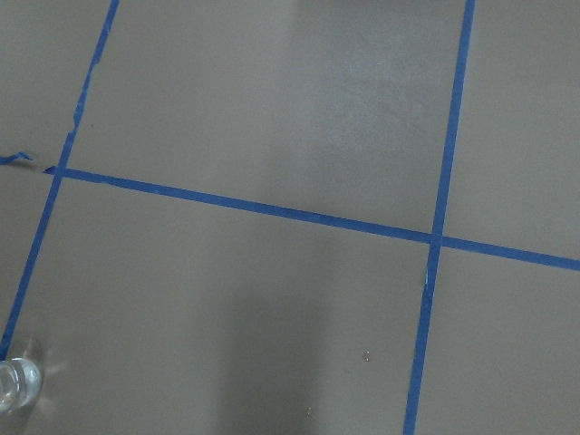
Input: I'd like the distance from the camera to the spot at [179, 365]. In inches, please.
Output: 15.9 inches.
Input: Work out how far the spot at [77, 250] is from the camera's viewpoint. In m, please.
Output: 0.435 metres.
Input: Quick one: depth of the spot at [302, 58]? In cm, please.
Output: 45.7 centimetres.
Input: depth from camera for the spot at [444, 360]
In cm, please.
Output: 38.5 centimetres.
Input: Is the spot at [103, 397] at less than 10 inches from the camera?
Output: No.
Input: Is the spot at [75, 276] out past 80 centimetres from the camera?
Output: No.
